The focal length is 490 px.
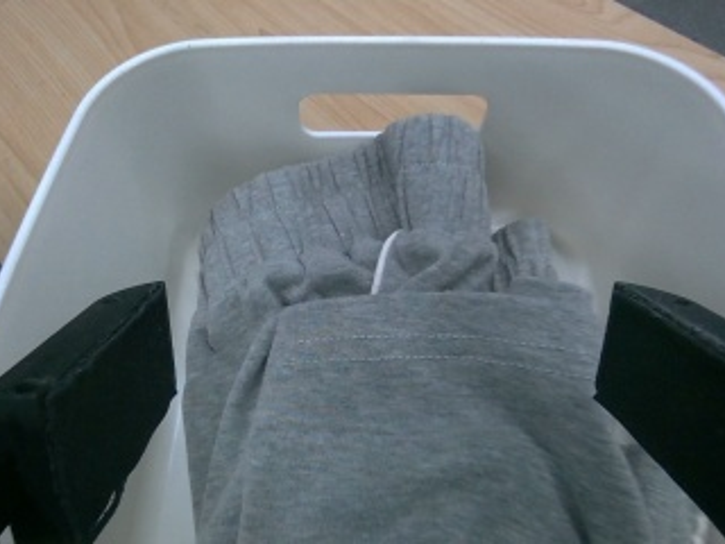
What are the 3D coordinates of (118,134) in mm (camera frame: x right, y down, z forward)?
(-83, -47, 164)

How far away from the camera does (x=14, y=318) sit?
0.397 ft

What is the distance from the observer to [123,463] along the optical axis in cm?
7.3

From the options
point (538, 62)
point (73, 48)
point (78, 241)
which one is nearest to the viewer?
point (78, 241)

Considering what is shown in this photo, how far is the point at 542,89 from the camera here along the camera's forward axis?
0.585ft

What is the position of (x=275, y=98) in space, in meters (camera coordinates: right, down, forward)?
(-0.033, -0.065, 0.182)

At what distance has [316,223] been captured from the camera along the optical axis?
0.189 meters

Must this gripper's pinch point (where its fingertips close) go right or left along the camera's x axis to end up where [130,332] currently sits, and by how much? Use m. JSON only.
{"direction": "left", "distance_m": 0.041}

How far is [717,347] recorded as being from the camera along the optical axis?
7.0 cm

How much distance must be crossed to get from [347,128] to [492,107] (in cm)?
10.2

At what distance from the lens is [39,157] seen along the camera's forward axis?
0.849 ft

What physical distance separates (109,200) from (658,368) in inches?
6.44

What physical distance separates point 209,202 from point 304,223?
62 mm

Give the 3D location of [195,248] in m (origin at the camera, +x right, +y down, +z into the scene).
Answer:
(-0.079, -0.011, 0.230)

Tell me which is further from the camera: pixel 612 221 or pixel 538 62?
pixel 612 221

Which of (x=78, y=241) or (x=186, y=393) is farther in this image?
(x=186, y=393)

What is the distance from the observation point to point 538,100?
183mm

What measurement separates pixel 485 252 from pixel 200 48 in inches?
4.74

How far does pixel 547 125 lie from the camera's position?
0.194 meters

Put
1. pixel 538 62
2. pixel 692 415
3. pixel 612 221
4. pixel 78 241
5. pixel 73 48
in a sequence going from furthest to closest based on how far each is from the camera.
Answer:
pixel 73 48
pixel 612 221
pixel 538 62
pixel 78 241
pixel 692 415

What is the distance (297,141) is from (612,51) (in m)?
0.116

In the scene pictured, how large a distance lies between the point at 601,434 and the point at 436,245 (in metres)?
0.077

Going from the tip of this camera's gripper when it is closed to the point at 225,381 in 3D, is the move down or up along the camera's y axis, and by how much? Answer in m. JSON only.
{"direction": "down", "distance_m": 0.034}

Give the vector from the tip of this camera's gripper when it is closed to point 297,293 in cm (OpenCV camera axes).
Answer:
(-2.8, 0.1, 6.6)

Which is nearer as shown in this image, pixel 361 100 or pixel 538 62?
pixel 538 62

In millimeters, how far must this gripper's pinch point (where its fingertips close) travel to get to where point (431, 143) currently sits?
89

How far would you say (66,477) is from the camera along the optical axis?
0.197 feet
